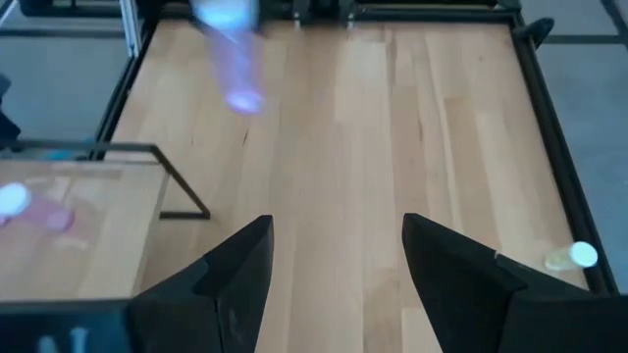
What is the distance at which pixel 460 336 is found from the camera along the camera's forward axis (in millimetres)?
76

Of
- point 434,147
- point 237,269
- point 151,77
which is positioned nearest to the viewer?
point 237,269

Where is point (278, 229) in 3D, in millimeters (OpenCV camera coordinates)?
(-49, 81, 458)

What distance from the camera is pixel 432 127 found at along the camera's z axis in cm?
52.5

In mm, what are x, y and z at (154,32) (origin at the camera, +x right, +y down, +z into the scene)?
(-329, -294, 657)

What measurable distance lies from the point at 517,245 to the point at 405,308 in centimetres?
18.1

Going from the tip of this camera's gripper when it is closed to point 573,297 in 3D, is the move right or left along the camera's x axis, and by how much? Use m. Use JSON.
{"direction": "right", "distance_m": 0.034}

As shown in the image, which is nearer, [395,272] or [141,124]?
[395,272]

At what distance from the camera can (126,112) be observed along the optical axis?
0.567 meters

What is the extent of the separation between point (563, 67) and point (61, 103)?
260.1cm

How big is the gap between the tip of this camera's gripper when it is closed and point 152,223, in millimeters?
272

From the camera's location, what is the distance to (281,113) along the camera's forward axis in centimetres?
55.1

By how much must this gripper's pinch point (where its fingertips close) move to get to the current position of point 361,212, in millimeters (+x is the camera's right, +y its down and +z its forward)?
(62, 38, 355)

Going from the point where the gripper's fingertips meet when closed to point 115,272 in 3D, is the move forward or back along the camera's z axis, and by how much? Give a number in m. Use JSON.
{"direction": "forward", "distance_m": 0.185}

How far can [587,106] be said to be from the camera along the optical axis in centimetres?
149.2

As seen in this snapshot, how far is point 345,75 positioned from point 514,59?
0.316 metres

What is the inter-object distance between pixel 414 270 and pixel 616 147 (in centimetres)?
184.8

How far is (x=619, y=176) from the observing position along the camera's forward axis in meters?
1.327

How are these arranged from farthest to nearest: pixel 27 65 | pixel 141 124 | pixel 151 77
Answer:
pixel 27 65 > pixel 151 77 > pixel 141 124

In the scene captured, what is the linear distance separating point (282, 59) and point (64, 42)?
6.338 ft

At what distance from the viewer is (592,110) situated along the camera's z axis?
1.480 m

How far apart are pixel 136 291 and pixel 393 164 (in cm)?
37.8

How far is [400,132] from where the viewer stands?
0.522 m

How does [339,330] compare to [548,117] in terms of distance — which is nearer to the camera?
[339,330]

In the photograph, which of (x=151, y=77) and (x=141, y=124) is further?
(x=151, y=77)

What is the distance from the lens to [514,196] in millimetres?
465

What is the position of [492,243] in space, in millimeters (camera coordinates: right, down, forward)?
(249, 97, 436)
